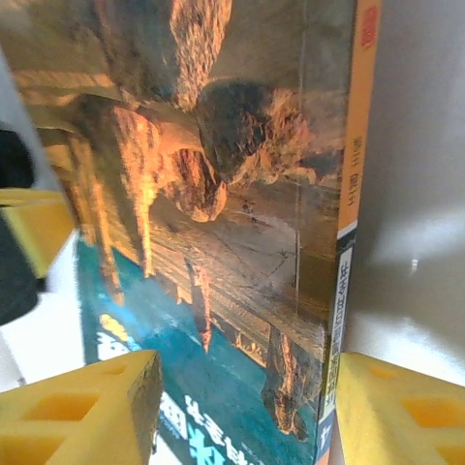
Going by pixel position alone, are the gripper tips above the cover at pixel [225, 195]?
No.
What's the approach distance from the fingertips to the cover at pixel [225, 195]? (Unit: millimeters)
17 millimeters in the pointing direction.
